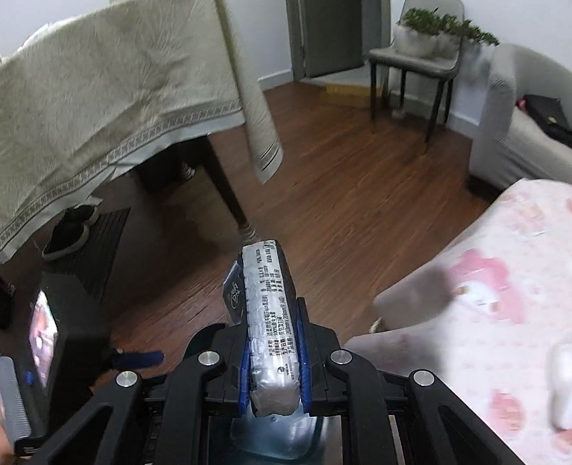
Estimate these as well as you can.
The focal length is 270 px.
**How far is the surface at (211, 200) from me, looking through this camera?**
40.0 inches

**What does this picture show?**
A black gripper holds a shiny silver packet in a room with a dark wooden floor, cloth-covered furniture, an armchair and a chair with potted plants on it.

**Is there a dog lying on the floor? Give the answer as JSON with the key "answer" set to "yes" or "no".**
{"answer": "no"}

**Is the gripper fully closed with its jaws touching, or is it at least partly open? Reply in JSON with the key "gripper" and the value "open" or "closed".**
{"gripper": "open"}

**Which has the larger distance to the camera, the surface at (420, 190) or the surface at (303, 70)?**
the surface at (303, 70)

